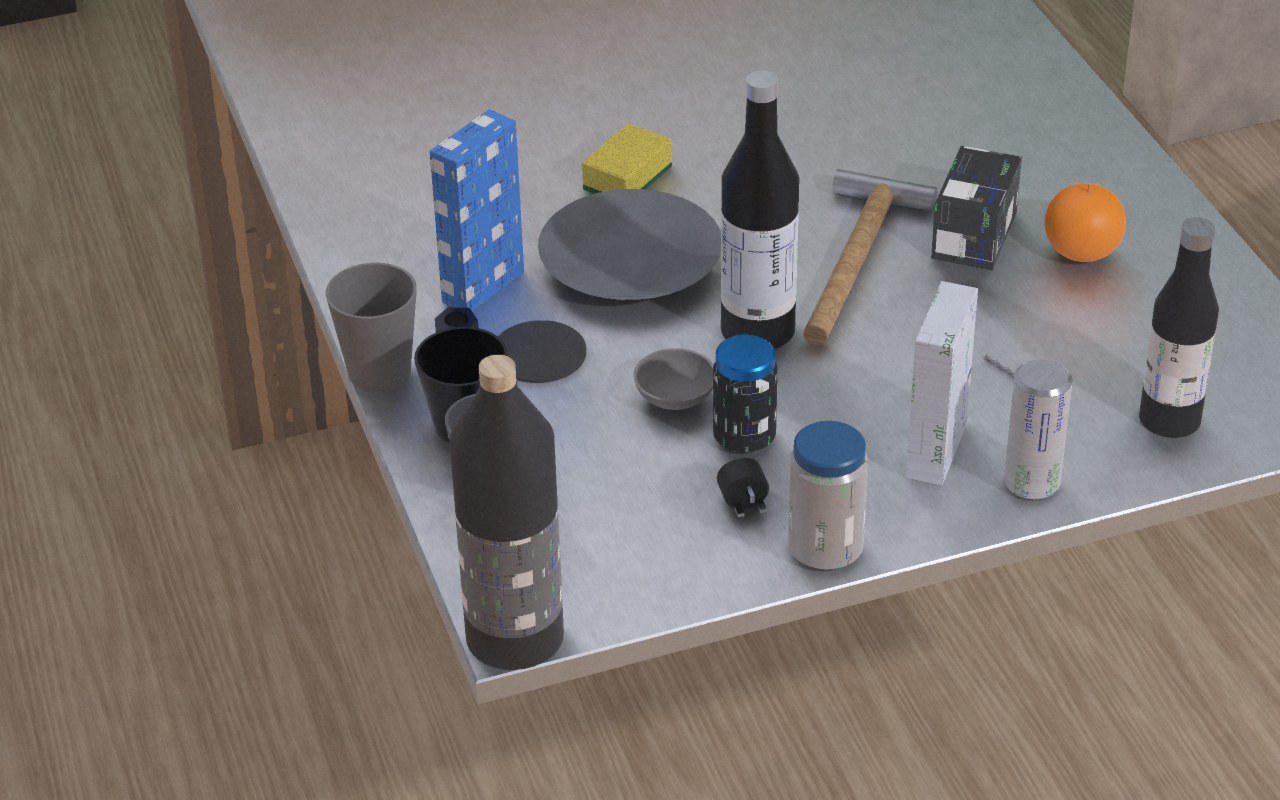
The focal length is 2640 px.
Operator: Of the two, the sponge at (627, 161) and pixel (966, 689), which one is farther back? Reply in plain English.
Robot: Pixel (966, 689) is farther.
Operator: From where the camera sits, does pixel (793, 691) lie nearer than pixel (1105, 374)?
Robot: no
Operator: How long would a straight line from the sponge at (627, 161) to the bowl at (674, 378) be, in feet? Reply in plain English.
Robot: I get 1.1 ft.
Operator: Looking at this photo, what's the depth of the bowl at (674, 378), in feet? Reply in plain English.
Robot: About 8.6 ft from the camera.
